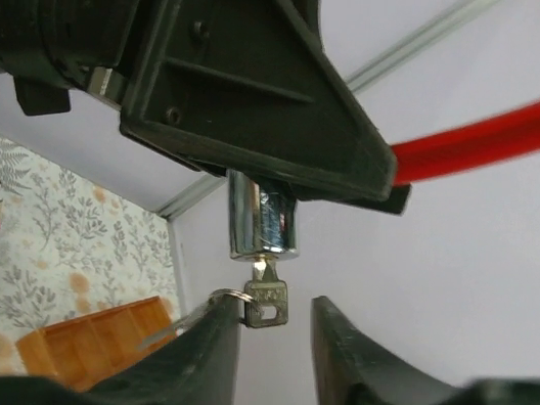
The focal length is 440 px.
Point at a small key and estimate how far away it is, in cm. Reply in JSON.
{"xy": [265, 286], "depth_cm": 14.3}
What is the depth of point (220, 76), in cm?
13.7
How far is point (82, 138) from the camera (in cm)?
84.4
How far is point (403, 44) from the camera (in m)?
0.845
